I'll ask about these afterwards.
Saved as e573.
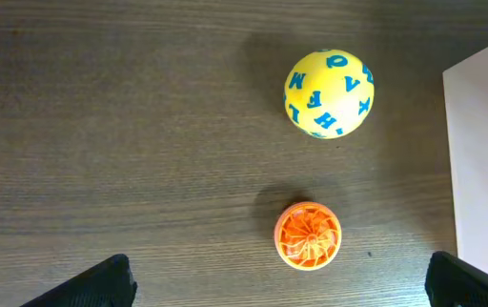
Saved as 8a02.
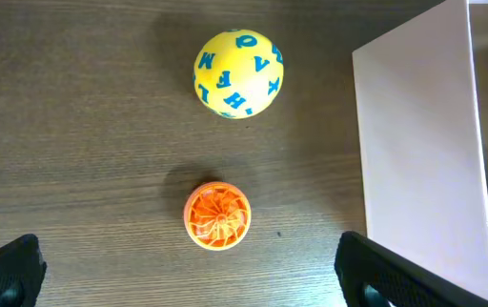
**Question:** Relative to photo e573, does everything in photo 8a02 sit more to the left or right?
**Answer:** Left

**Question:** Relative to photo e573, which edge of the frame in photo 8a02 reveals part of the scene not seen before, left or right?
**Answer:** Right

